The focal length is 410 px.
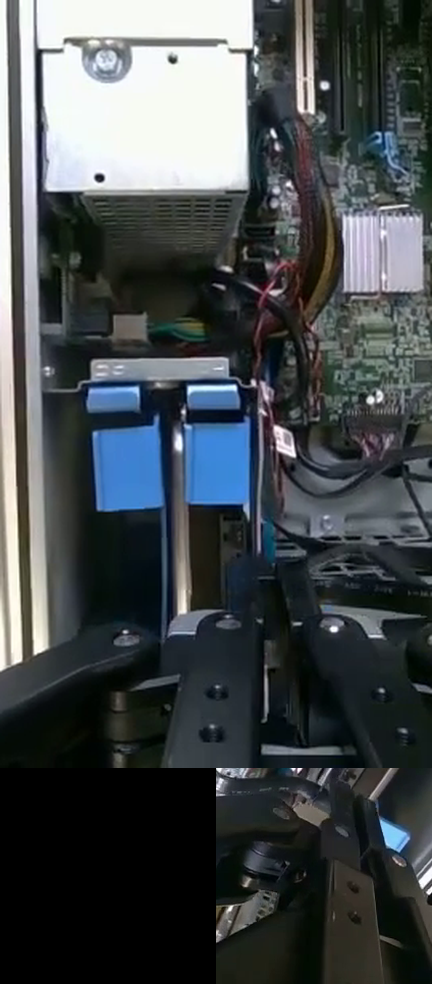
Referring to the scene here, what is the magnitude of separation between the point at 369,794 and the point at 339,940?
13.5cm

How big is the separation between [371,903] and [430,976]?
20 millimetres

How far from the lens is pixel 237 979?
71mm

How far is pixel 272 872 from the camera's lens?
4.38 inches

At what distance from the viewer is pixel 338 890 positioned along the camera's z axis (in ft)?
0.299

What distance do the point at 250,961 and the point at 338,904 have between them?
0.073 ft

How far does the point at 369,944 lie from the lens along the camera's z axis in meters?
0.081

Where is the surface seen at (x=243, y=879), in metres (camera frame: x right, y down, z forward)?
(-0.021, 0.001, 0.109)

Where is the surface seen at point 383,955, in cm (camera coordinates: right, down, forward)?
(1.3, 1.7, 9.2)

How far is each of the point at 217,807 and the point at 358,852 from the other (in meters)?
0.040

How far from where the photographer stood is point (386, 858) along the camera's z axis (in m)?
0.123

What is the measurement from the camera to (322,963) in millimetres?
72

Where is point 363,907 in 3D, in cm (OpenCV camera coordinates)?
(0.9, 0.7, 9.1)

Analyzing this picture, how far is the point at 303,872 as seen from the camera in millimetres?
112

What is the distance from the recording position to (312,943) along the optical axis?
8.2cm

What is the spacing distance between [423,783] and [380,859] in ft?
0.445

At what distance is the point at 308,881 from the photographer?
10.4 centimetres

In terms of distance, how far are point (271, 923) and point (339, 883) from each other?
0.060ft
